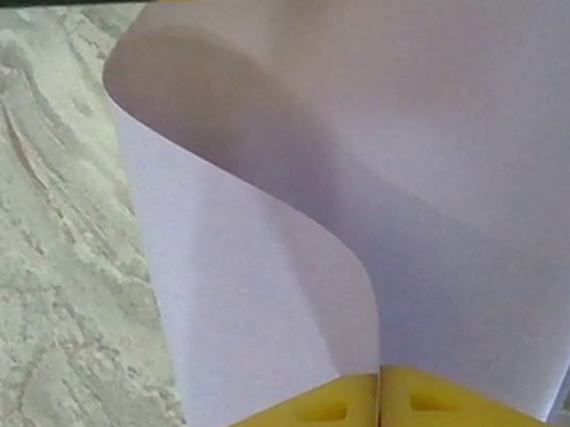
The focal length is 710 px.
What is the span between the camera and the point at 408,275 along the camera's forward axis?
0.361ft

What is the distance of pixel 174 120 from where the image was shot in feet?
0.455

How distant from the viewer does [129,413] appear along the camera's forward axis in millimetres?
151

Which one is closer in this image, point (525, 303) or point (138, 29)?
point (525, 303)

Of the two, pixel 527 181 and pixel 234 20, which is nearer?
pixel 527 181

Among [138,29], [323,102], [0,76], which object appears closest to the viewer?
[323,102]

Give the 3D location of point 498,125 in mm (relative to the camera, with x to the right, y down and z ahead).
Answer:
(31, -13, 99)

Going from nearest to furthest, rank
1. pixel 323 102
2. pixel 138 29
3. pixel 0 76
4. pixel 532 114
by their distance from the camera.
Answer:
pixel 532 114 → pixel 323 102 → pixel 138 29 → pixel 0 76

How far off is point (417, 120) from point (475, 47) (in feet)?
0.047

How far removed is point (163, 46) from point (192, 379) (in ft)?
0.209

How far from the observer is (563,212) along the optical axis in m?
0.094

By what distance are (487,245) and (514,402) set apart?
2.3 cm

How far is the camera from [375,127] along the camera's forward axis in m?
0.112

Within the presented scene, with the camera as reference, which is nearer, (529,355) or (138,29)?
(529,355)

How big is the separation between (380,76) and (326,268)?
1.31 inches

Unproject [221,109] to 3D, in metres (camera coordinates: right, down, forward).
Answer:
(-0.012, -0.019, 0.132)

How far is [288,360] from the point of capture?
124 mm

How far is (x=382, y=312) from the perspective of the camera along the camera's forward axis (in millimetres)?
114

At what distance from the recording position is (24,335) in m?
0.172

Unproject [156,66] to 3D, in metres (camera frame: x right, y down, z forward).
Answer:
(-0.025, -0.029, 0.141)

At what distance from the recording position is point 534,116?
9.6 cm
